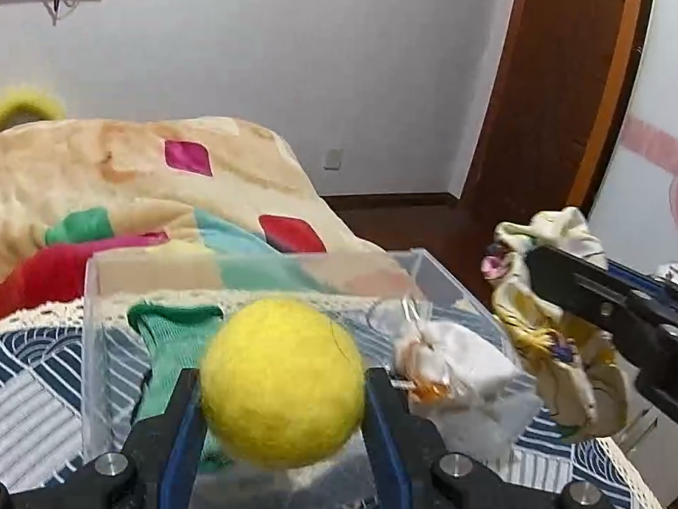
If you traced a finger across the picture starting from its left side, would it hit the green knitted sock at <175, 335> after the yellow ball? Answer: No
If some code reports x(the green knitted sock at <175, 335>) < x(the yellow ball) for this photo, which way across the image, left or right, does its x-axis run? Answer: Right
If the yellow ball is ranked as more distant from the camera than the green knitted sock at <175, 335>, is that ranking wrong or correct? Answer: Wrong
